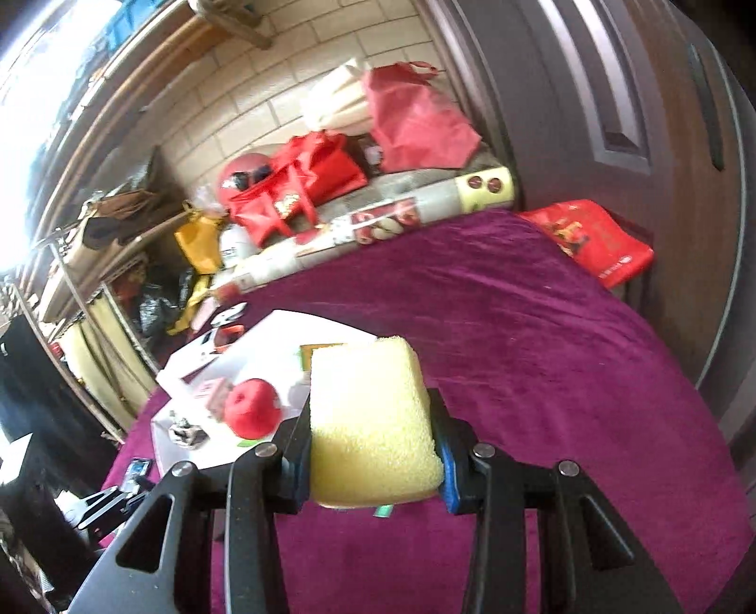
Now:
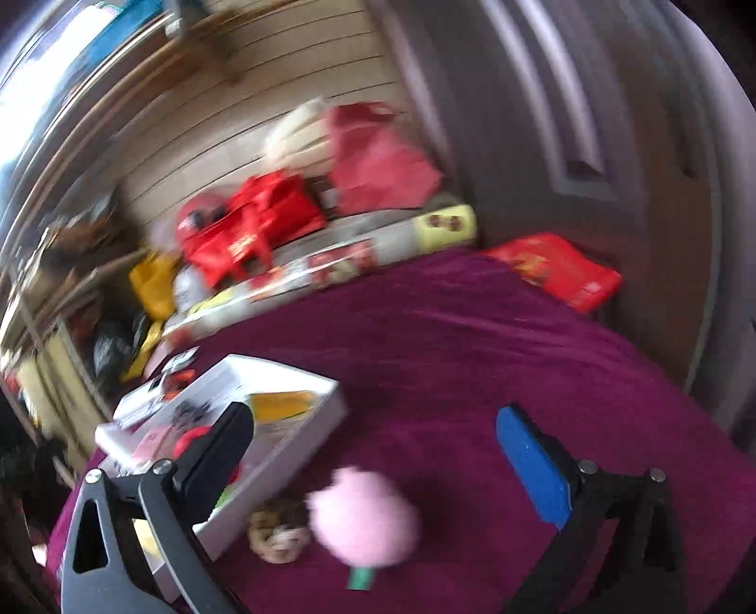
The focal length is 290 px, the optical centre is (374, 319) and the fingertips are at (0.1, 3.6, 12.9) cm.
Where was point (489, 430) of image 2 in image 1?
[505, 388]
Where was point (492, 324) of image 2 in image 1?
[519, 288]
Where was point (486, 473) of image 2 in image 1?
[498, 427]
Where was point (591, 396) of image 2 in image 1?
[598, 369]
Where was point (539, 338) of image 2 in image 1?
[560, 307]
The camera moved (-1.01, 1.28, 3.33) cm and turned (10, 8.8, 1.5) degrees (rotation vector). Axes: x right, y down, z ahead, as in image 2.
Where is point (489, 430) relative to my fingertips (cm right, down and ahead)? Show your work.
In image 1: (505, 388)
Lens distortion: significant, but it mostly cancels in the depth
Without the rotation = (505, 388) rotated by (-10, -8.8, -1.5) degrees = (462, 436)
Disparity in x = 462 - 489 = -27 px
Pixels from centre = 462 - 374 = 88 px
Depth = (focal length · move right - pixels from centre · move ahead) / disparity = (290 · (-1.01) - 88 · 3.33) / (-27) = (-292.9 - 293.04) / (-27) = -585.94 / (-27) = 21.7 cm
Right of the camera ≈ 9.7 cm
Down from the camera ≈ 9.3 cm
From the fingertips = (right, down, depth) - fingertips = (9.7, 9.3, 21.7) - (0.1, 3.6, 12.9) = (9.6, 5.7, 8.8) cm
If I closed now, would that point be between the fingertips? no
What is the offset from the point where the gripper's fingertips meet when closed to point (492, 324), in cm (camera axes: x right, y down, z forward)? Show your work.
In image 1: (519, 288)
Lens distortion: too large to triangulate
Depth by eye ≈ 33.3 cm
Right of the camera ≈ 14.3 cm
Down from the camera ≈ 0.6 cm
From the fingertips = (right, down, depth) - fingertips = (14.3, 0.6, 33.3) - (0.1, 3.6, 12.9) = (14.2, -3.0, 20.4) cm
If I closed now, would that point be between the fingertips? no
